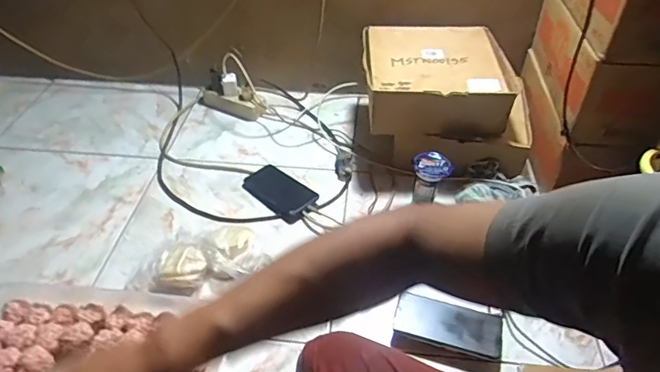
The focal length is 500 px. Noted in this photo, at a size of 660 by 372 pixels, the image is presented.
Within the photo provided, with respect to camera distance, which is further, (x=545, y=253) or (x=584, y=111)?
(x=584, y=111)

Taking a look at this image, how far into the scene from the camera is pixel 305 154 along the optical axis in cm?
106.2

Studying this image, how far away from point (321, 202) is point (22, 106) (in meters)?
0.807

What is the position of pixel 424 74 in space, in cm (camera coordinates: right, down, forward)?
(18.0, -21.4, 95.3)

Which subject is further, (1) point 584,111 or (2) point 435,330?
(1) point 584,111

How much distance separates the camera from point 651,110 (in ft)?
2.613

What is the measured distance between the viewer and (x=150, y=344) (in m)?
0.378

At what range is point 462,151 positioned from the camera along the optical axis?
0.958 m

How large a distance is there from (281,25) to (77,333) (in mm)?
726

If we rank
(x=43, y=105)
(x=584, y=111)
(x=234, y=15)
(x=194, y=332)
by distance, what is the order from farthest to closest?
(x=43, y=105)
(x=234, y=15)
(x=584, y=111)
(x=194, y=332)

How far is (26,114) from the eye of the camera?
47.23 inches

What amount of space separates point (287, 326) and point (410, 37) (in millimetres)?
748

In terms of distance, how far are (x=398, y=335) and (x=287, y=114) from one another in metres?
0.622

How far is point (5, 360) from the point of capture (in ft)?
2.244

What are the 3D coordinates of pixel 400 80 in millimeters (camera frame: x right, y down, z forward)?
(132, -198, 937)

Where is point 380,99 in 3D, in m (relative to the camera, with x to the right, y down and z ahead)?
(0.092, -0.157, 0.906)

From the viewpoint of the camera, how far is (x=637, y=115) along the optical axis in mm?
806

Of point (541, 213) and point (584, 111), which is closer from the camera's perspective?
point (541, 213)

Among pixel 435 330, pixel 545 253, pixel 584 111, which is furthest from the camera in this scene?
pixel 584 111

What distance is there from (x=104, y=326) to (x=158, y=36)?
72.6 centimetres

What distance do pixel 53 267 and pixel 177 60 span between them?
1.909 ft

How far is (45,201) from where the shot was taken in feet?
3.168

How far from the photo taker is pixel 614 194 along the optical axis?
0.284m
